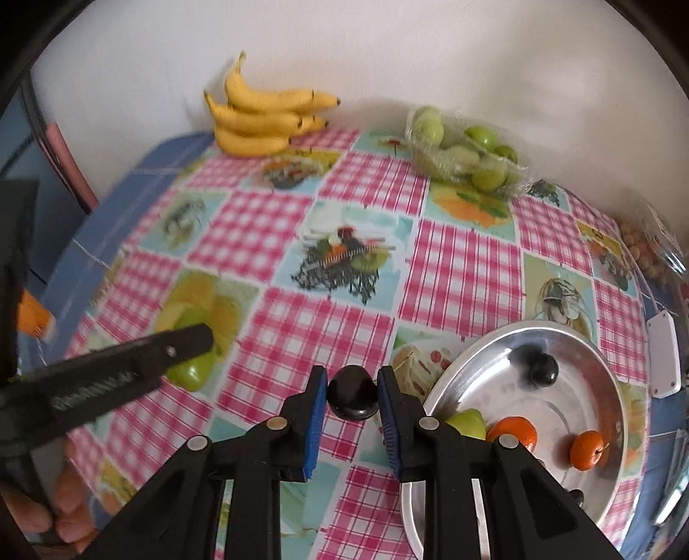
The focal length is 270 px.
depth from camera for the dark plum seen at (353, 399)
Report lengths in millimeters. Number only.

116

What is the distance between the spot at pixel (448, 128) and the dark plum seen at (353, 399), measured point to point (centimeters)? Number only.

33.6

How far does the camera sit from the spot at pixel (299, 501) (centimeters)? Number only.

15.5

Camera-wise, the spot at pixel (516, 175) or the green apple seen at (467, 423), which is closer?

green apple seen at (467, 423)

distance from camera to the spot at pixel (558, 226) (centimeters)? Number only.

26.9

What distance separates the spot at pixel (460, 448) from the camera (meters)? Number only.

0.064

